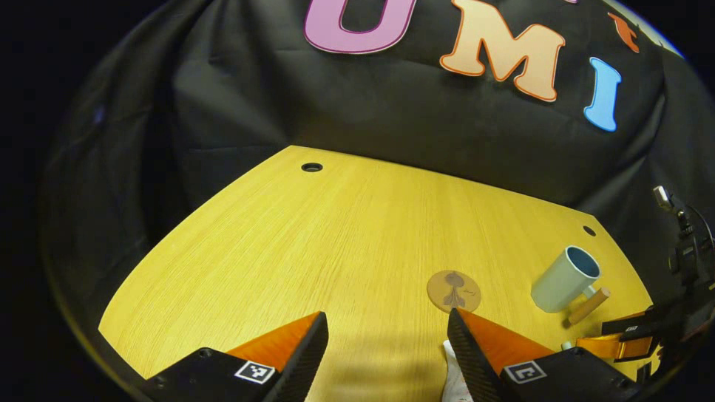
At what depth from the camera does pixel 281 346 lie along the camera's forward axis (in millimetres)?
89

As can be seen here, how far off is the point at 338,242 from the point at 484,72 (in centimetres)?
56.6

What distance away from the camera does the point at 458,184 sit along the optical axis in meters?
0.603

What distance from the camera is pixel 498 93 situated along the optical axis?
1.547ft

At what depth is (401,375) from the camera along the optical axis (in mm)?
174

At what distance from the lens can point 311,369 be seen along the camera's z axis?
3.55 inches

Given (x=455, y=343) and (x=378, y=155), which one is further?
(x=378, y=155)

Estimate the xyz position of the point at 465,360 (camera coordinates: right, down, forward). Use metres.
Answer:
(0.051, 0.090, 0.083)

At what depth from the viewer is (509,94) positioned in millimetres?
463

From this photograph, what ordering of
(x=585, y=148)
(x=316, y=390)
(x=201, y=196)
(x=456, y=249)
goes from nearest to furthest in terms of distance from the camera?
(x=316, y=390) < (x=456, y=249) < (x=585, y=148) < (x=201, y=196)

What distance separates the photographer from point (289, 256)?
1.054ft

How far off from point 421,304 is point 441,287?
0.147 ft

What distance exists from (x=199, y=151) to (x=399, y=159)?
648mm

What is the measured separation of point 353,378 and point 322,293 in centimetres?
12.4

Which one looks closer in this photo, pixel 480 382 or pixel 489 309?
pixel 480 382

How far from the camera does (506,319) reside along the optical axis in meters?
0.232

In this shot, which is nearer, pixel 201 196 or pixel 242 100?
pixel 242 100

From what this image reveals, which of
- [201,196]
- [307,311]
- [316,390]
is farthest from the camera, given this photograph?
[201,196]

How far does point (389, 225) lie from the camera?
40.9cm

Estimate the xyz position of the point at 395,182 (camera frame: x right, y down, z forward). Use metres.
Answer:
(0.090, -0.053, 0.567)

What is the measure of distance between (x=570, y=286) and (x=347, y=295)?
302 mm

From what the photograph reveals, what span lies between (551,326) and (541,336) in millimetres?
32

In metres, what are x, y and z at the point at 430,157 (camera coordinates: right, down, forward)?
(0.200, -0.140, 0.627)
